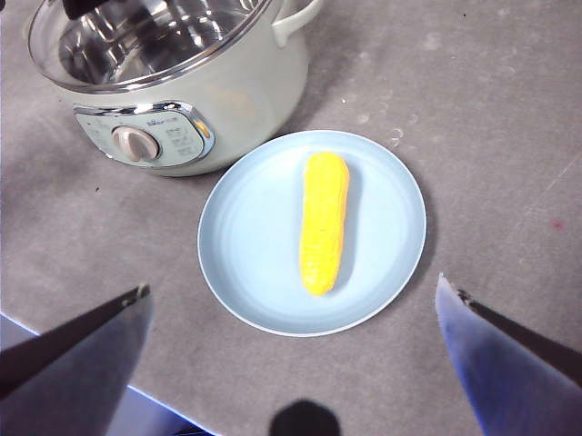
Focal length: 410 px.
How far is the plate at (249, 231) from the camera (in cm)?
35.8
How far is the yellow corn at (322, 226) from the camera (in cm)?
36.7
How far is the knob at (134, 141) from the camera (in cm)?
33.1
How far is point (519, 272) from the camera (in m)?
0.321
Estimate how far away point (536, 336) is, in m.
0.099
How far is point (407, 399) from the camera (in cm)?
29.4
